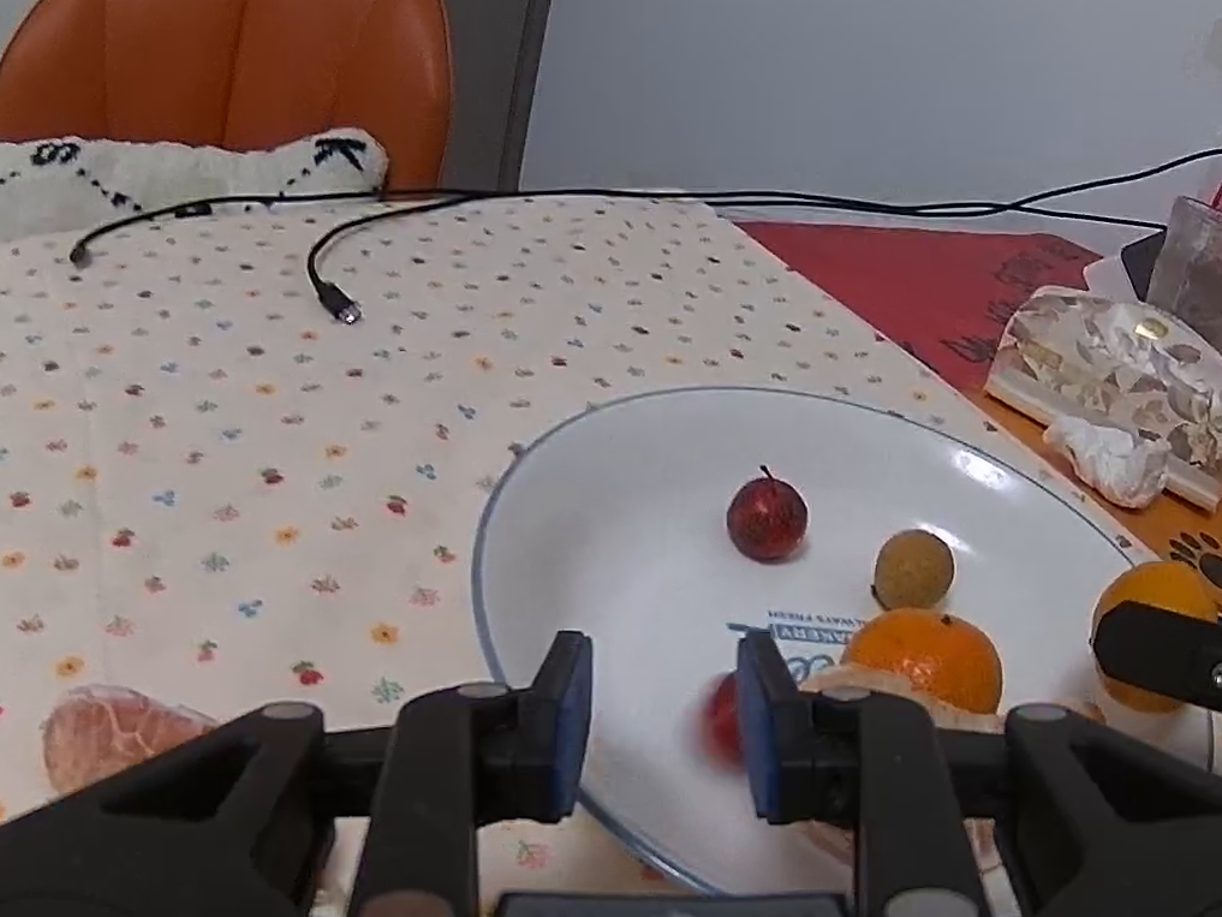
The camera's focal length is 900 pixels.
Q: which one is more distant the orange fruit at column 942, row 655 or the small dark red fruit at column 769, row 513
Answer in a sentence.
A: The small dark red fruit is deeper.
Q: How broad is the small dark red fruit at column 769, row 513? Give it in cm. Reply in plain English.
A: The small dark red fruit at column 769, row 513: about 2.5 centimeters.
